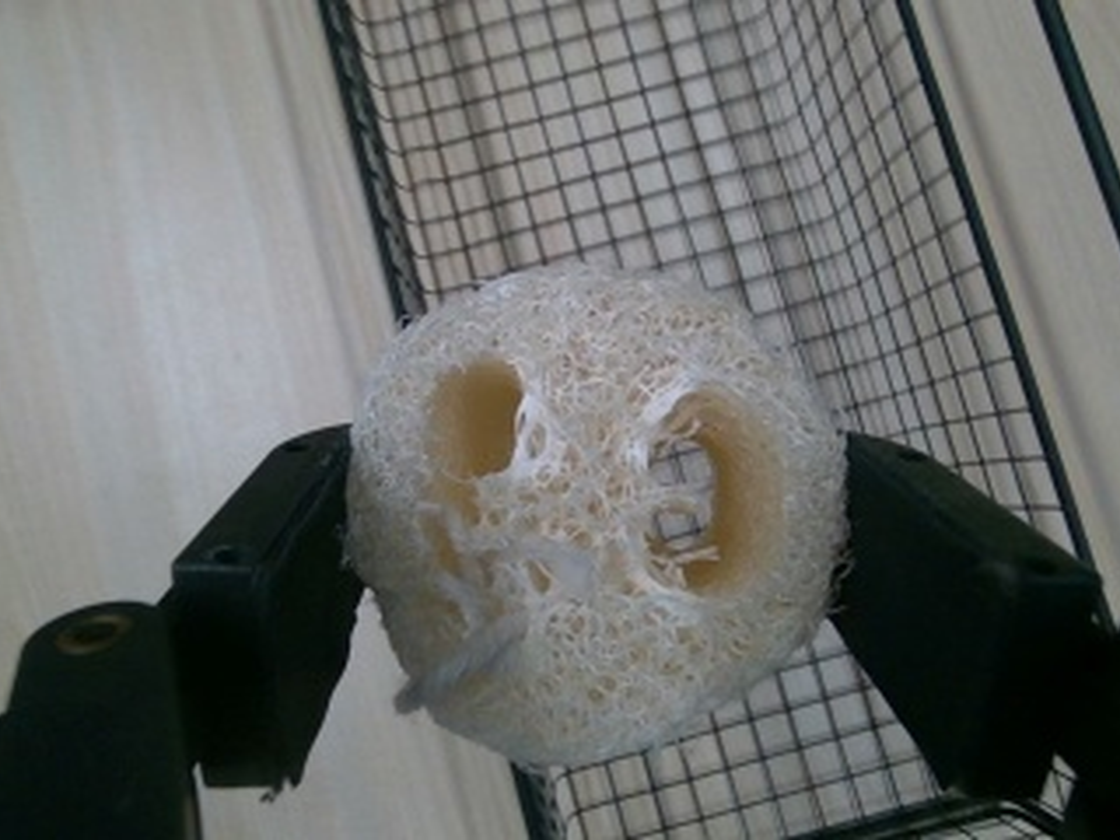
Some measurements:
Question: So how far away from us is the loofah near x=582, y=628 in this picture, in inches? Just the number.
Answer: 3.2

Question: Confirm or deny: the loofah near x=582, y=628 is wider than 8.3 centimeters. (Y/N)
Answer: N

